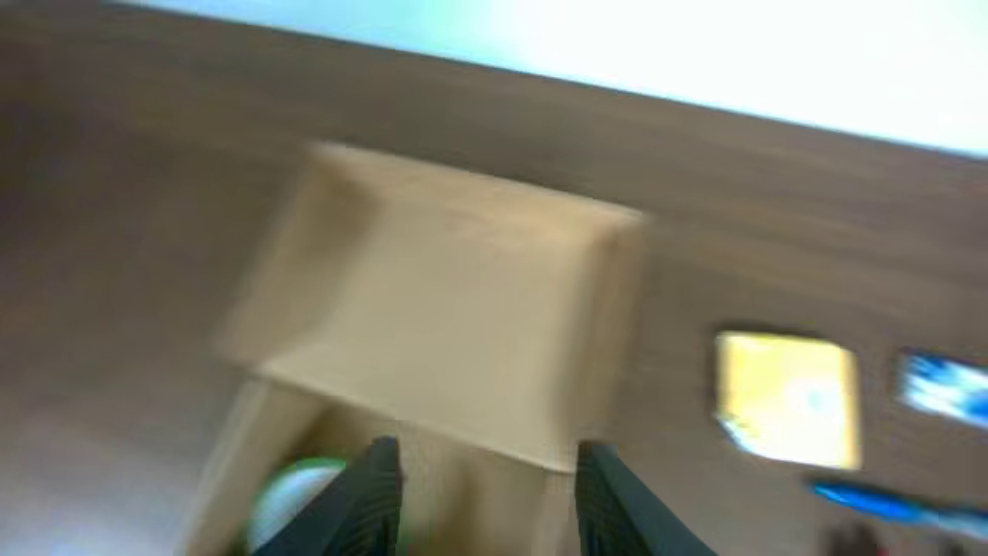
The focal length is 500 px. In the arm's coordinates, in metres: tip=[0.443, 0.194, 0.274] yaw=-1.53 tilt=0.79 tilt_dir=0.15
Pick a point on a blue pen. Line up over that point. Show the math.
Blue pen: pixel (883, 504)
Going straight down, the gripper lands at: (530, 462)
Error right in the image ~ 0.220 m
Error up in the image ~ -0.025 m
Image right, in the arm's axes = (cos(yaw), sin(yaw)) = (cos(-1.53), sin(-1.53)) = (0.041, -0.999)
Image up, in the arm's axes = (-sin(yaw), cos(yaw)) = (0.999, 0.041)
Move = error right * image right + error up * image up = 0.220 * (0.041, -0.999) + (-0.025) * (0.999, 0.041) = (-0.016, -0.221) m
New position = tip + move = (0.443, 0.194) + (-0.016, -0.221) = (0.427, -0.027) m
Distance to move = sqrt((-0.016)**2 + (-0.221)**2) = 0.222 m
Already lined up (within 0.02 m)? 0.222 >= 0.02, so no
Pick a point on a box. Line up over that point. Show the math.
Box: pixel (434, 322)
Going straight down, the gripper lands at: (530, 462)
Error right in the image ~ -0.055 m
Error up in the image ~ 0.078 m
Image right, in the arm's axes = (cos(yaw), sin(yaw)) = (cos(-1.53), sin(-1.53)) = (0.041, -0.999)
Image up, in the arm's axes = (-sin(yaw), cos(yaw)) = (0.999, 0.041)
Move = error right * image right + error up * image up = -0.055 * (0.041, -0.999) + 0.078 * (0.999, 0.041) = (0.076, 0.058) m
New position = tip + move = (0.443, 0.194) + (0.076, 0.058) = (0.519, 0.252) m
Distance to move = sqrt(0.076**2 + 0.058**2) = 0.096 m
Already lined up (within 0.02 m)? 0.096 >= 0.02, so no
